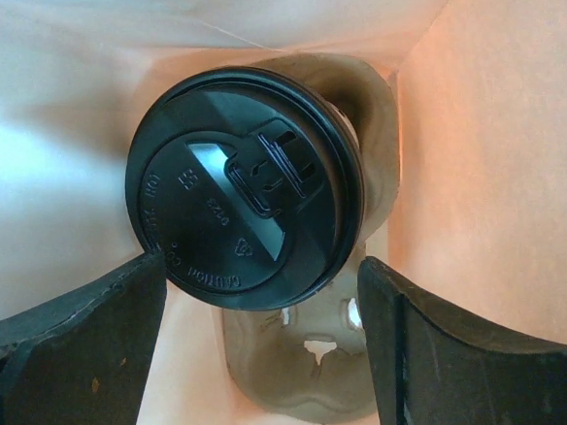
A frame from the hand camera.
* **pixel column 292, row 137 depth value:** 140 mm
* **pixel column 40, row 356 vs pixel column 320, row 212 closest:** pixel column 40, row 356
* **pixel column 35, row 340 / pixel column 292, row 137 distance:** 95 mm
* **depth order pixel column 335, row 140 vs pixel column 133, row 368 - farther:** pixel column 335, row 140
